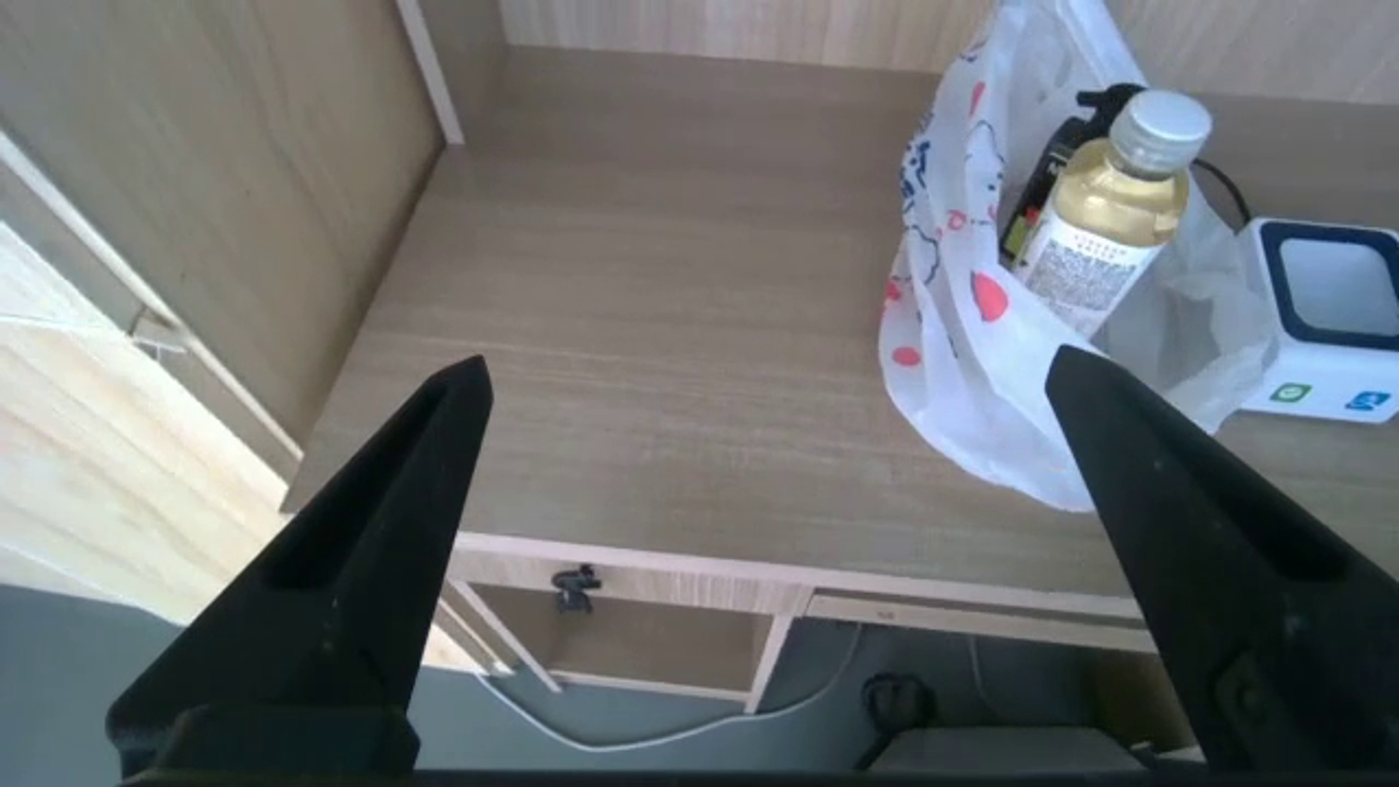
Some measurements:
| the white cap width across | 4 centimetres. |
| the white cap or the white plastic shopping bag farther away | The white plastic shopping bag. |
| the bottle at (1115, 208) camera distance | 35 centimetres. |
